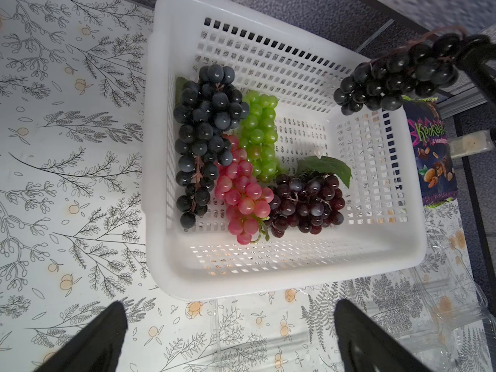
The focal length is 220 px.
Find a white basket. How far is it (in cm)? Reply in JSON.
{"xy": [285, 63], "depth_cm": 28.6}
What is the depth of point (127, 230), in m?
0.25
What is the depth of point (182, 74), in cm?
27.0
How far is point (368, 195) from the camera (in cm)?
33.8
